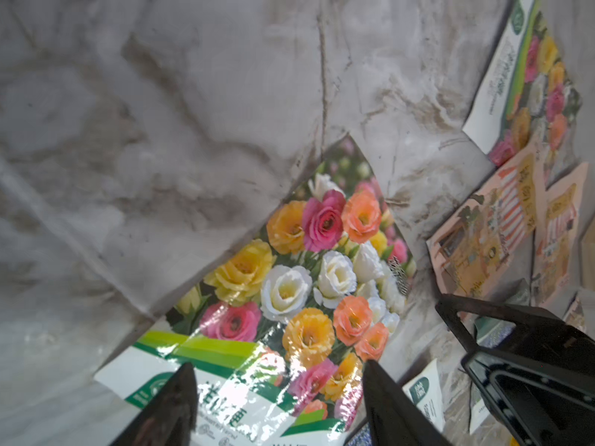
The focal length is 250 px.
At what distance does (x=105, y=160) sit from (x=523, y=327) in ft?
0.887

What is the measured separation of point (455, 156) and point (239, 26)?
180 mm

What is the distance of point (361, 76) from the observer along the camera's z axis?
0.147m

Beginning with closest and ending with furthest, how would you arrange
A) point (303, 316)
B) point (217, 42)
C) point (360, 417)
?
point (217, 42)
point (303, 316)
point (360, 417)

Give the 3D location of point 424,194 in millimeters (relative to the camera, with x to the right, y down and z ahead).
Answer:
(94, -20, 195)

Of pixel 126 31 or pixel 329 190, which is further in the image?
pixel 329 190

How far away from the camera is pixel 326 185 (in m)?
0.143

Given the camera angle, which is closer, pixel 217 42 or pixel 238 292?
pixel 217 42

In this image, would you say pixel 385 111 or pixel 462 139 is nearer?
pixel 385 111

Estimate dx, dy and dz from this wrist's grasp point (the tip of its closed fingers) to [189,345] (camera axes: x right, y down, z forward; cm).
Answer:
(-4.7, 0.2, 2.5)

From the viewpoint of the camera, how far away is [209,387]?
0.421 feet

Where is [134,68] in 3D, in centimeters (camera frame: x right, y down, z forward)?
(-6.2, -5.4, 9.2)

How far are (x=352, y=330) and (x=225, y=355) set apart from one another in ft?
0.287

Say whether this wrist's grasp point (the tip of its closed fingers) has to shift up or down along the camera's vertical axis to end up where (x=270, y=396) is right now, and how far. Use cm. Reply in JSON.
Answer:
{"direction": "down", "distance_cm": 4.6}

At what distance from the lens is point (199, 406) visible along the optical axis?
127mm

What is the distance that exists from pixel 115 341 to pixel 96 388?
0.070 ft

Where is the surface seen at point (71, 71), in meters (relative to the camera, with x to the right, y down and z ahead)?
(-0.078, -0.049, 0.083)

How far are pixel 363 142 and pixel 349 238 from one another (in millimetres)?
55

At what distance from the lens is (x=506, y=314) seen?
191 mm

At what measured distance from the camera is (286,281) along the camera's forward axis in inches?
5.59

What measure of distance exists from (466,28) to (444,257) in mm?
157

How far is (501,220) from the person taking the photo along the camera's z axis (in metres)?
0.261

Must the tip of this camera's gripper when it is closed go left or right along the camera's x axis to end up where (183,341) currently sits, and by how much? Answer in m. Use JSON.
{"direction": "left", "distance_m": 0.049}

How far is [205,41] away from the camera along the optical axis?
0.103 metres

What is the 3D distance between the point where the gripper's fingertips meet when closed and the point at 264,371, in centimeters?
6.0

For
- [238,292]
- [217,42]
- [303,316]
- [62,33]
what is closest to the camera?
[62,33]

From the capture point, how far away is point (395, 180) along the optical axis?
0.578 ft
